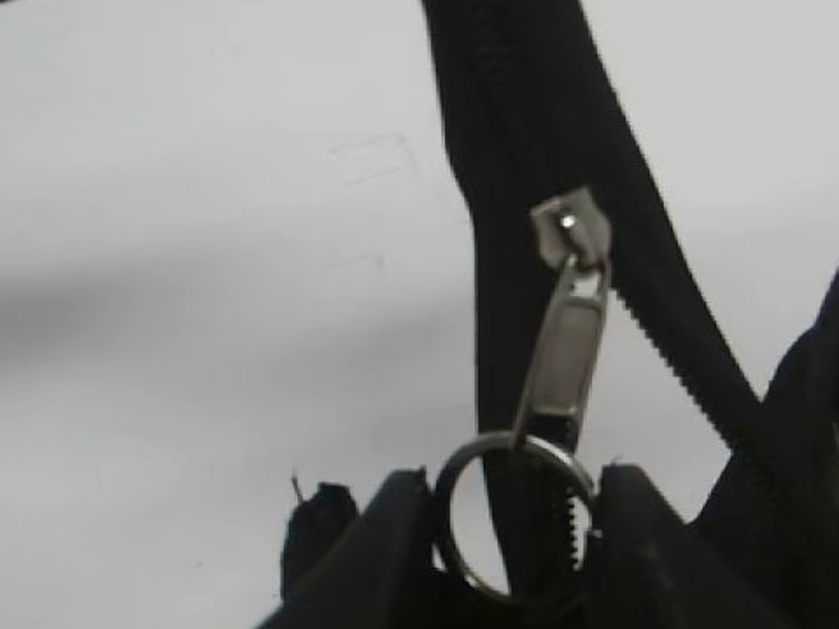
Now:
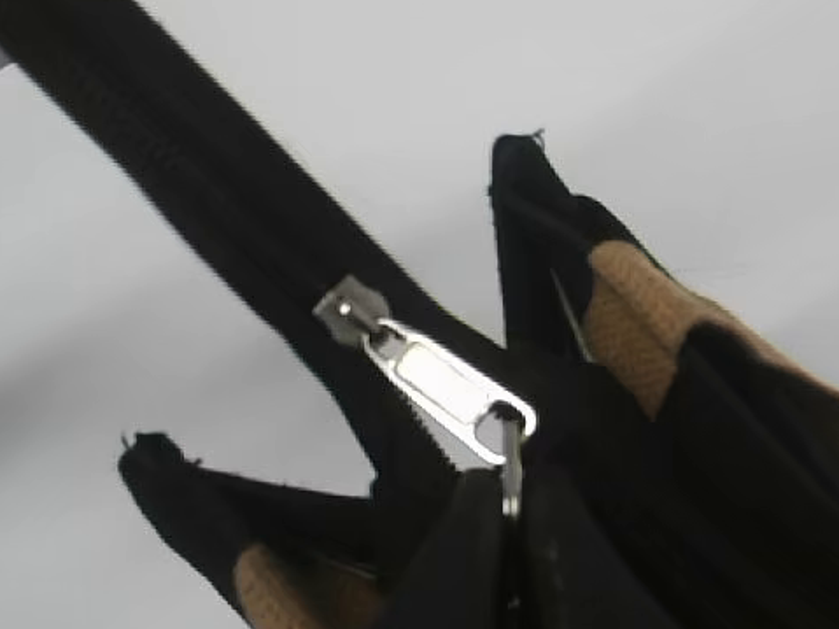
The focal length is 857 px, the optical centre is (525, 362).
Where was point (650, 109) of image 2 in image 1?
[807, 236]
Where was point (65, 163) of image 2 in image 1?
[188, 88]
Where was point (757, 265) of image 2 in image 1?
out of view
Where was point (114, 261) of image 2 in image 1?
[211, 204]
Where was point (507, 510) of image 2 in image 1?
on the gripper
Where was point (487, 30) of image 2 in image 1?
[658, 103]
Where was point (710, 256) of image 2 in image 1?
hidden
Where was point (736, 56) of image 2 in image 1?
out of view
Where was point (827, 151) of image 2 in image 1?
out of view
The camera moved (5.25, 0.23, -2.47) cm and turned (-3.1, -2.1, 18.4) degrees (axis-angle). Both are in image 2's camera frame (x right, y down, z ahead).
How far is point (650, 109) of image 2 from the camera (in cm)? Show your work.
Same point in image 1: (807, 236)
Lens distortion: small
Corrected for the turn = (807, 236) rotated by (3.1, 2.1, -18.4) degrees = (782, 97)
Parallax in x = 782 - 650 = 132 px
Pixels from centre = 782 - 525 = 257 px
Depth = (focal length * move right - pixels from centre * move ahead) / parallax = (857 * 5.25 - 257 * (-2.47)) / 132 = (4499.25 - (-634.79)) / 132 = 5134.04 / 132 = 38.9 cm
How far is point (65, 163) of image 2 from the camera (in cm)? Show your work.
Same point in image 1: (188, 88)
Lens distortion: small
Corrected for the turn = (188, 88) rotated by (3.1, 2.1, -18.4) degrees = (142, 158)
Parallax in x = 142 - 65 = 77 px
Pixels from centre = 142 - 525 = -383 px
Depth = (focal length * move right - pixels from centre * move ahead) / parallax = (857 * 5.25 - (-383) * (-2.47)) / 77 = (4499.25 - 946.01) / 77 = 3553.24 / 77 = 46.1 cm
